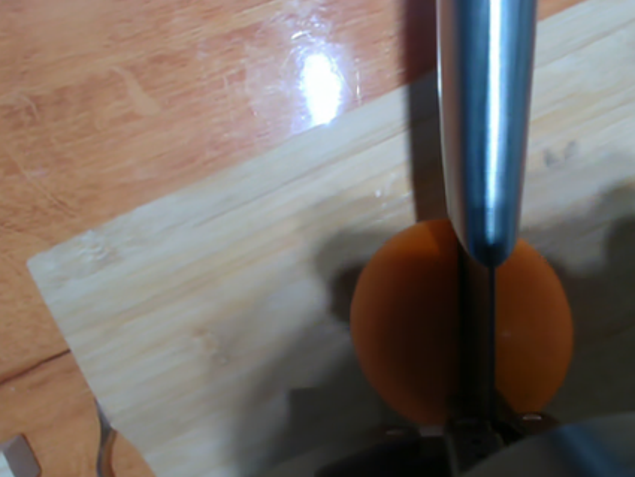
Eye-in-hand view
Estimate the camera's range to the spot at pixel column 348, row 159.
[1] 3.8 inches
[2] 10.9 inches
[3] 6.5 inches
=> 2
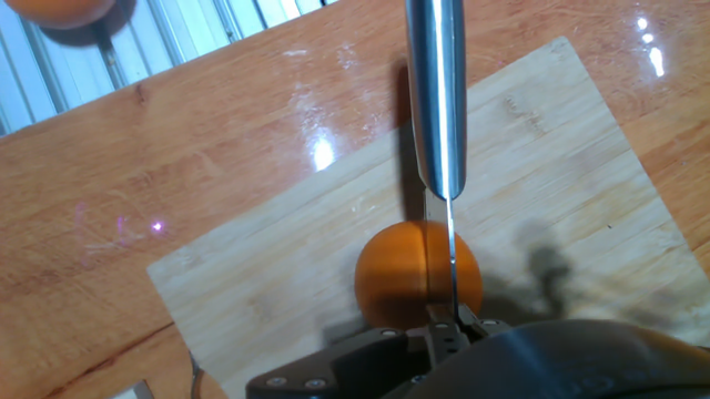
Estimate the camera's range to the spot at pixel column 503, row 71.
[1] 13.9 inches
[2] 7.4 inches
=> 1
